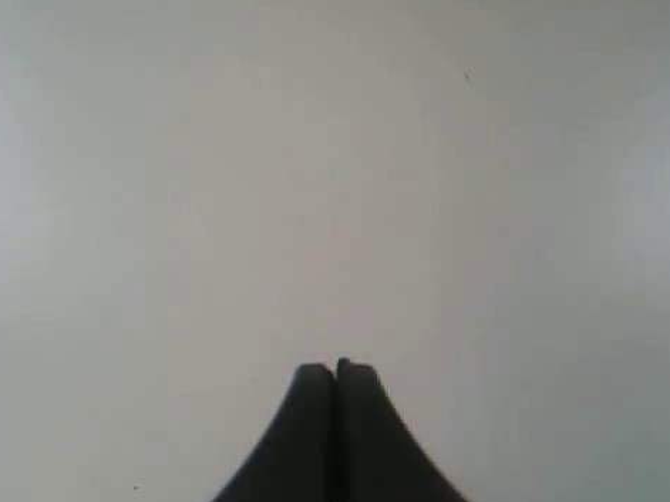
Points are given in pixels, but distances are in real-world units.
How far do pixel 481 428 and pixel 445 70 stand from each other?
0.662 ft

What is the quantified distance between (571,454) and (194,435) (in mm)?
156

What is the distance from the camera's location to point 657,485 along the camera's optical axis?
0.966 feet

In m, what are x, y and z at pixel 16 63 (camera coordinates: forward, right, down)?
(0.373, -0.171, -0.101)

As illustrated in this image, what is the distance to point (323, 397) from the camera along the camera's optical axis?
10.2cm

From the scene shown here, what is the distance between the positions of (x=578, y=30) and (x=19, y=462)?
373 millimetres

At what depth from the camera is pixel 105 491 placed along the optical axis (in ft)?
0.895

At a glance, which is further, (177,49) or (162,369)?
(177,49)

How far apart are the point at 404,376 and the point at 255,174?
12.5 cm

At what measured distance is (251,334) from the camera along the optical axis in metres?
0.310

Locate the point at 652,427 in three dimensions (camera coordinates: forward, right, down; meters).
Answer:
(0.306, 0.135, 0.075)

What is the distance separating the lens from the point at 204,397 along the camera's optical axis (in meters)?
0.294

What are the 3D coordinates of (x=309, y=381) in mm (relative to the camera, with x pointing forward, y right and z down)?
(109, -4, 20)

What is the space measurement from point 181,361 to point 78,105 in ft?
0.505

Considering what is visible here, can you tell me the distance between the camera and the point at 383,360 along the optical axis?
309 mm

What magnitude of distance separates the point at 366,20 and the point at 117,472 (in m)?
0.279

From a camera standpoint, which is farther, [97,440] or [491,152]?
[491,152]

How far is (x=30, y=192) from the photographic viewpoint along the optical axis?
1.102 feet

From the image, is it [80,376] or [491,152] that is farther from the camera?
[491,152]

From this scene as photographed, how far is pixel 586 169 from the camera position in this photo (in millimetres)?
370

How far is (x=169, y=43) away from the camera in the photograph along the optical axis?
0.390 meters
